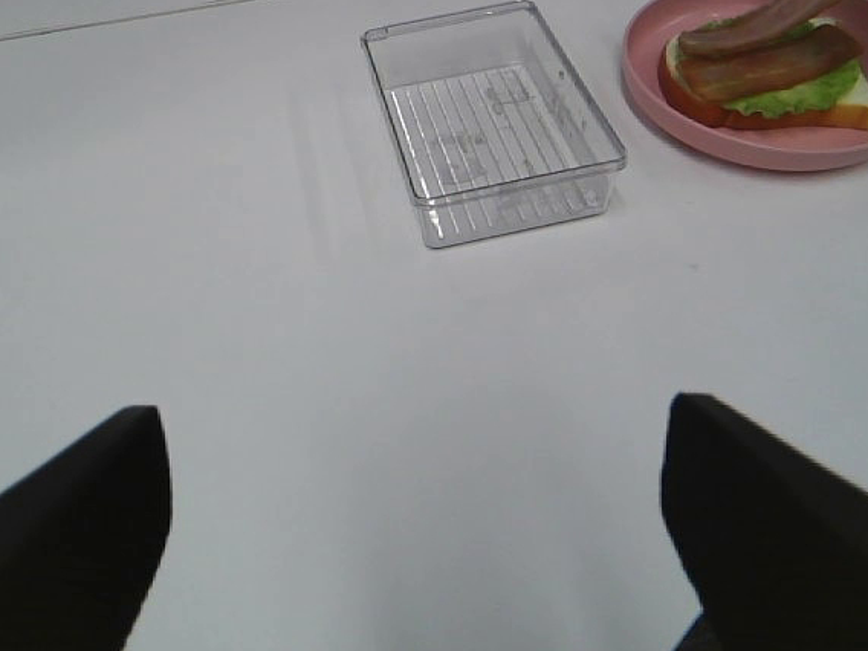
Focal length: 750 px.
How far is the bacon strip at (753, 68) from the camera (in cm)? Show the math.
Physical size: about 12.3 cm
Endpoints: (688, 85), (859, 43)
Size in pixels = sqrt((859 - 688)^2 + (85 - 43)^2) = 176 px
Depth = focal length * physical size / size in pixels = 750 * 12.3 / 176 = 52.4 cm
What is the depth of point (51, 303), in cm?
46.7
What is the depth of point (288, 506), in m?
0.372
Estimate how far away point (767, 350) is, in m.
0.414
